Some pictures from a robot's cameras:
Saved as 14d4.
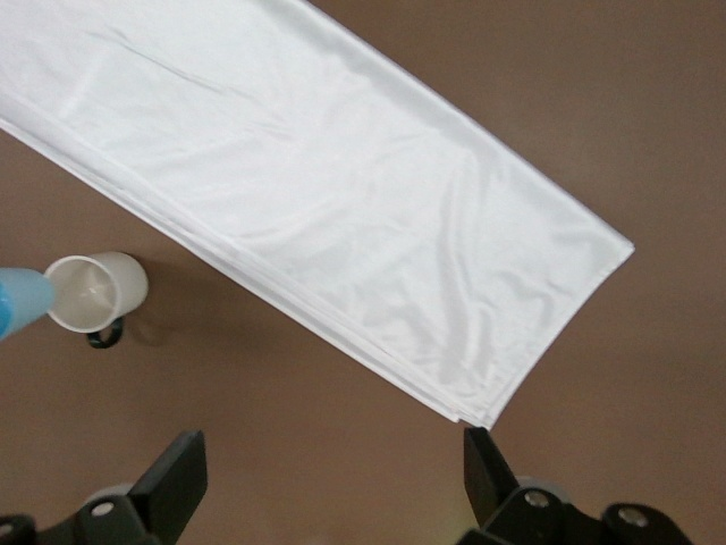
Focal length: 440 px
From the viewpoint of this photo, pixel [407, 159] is 576 millimetres away.
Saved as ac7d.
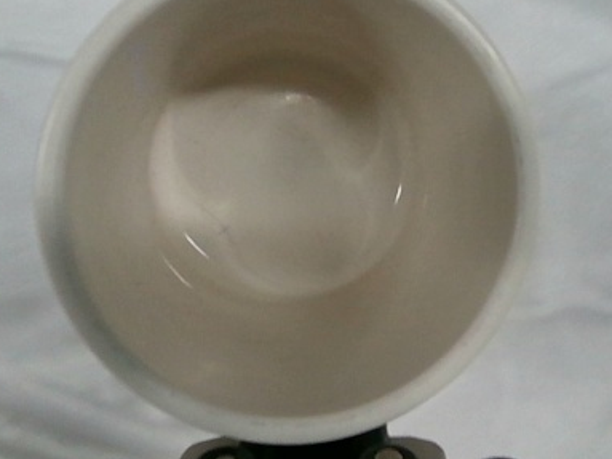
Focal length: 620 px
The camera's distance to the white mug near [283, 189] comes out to 186 millimetres.
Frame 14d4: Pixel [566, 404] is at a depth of 636 millimetres.
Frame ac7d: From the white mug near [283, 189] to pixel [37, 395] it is 203 millimetres.
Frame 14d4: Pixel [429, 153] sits 574 millimetres from the camera.
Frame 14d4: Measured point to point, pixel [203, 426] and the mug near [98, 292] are 240 millimetres apart.
